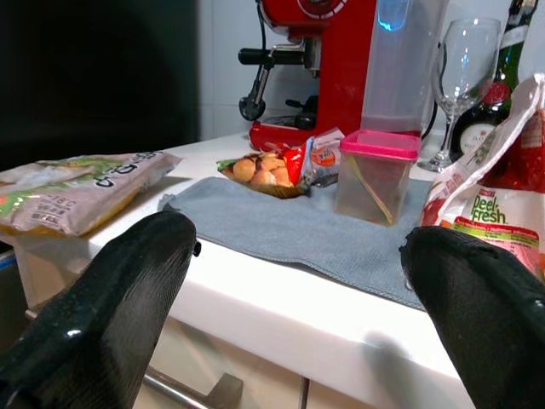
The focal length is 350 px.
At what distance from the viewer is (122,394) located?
0.066 m

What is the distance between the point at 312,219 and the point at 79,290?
236mm

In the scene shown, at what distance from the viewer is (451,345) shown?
0.083 meters

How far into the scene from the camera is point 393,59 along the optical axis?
1.466 feet

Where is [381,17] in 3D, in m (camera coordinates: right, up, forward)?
(0.141, 0.233, 0.435)

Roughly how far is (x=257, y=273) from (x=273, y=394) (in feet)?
0.270

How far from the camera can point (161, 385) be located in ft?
0.776

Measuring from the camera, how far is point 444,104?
1.629ft

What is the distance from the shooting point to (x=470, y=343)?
75mm

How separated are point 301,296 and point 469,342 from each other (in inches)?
4.90

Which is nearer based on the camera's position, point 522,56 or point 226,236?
point 226,236

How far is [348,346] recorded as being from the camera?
0.169m

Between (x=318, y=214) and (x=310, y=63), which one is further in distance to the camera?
(x=310, y=63)

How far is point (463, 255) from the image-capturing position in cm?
7.6

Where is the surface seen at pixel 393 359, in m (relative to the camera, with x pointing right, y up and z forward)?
(0.057, -0.073, 0.159)

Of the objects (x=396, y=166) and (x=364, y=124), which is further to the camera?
(x=364, y=124)

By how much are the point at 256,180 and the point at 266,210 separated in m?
0.044
